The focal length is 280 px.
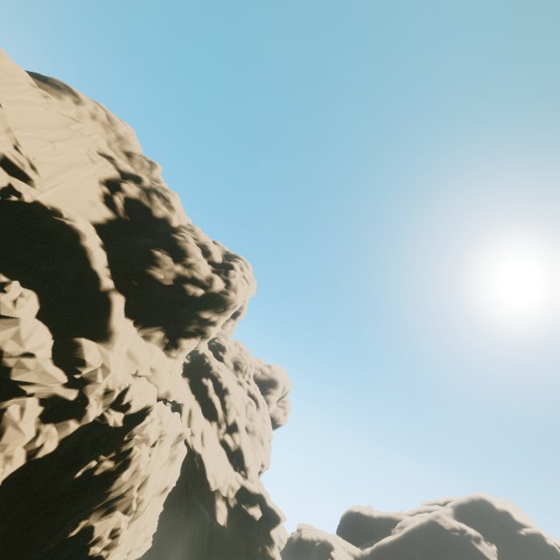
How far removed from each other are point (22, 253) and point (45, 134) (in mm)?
10695

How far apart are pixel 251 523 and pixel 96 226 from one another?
39.1 m

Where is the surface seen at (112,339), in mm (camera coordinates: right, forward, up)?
(-12492, 20875, -4469)

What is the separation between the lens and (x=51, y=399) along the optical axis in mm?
16203

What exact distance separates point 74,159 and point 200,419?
34750 millimetres

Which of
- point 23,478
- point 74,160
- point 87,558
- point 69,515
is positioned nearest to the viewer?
point 23,478

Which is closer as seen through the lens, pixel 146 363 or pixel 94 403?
pixel 94 403

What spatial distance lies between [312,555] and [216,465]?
61190 mm

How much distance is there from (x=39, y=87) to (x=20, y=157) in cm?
1479

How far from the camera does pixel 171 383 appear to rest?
25.1 m

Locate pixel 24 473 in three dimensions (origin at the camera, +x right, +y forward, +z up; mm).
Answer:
(-13700, 15039, -10410)

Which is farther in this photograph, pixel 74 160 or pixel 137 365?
pixel 74 160

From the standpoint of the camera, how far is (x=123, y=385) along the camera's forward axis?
19.5 meters

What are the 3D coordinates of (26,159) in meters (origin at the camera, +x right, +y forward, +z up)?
(-18.32, 20.25, 8.70)

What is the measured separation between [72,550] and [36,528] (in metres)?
3.25

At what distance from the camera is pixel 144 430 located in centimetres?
1920

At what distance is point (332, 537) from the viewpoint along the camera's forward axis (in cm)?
6950

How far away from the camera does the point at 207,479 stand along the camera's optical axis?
34.2 m

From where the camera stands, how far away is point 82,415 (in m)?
17.2

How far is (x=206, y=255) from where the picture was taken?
3183 cm

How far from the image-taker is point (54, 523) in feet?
52.4

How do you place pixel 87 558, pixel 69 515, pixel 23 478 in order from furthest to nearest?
pixel 87 558
pixel 69 515
pixel 23 478

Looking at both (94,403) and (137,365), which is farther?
(137,365)
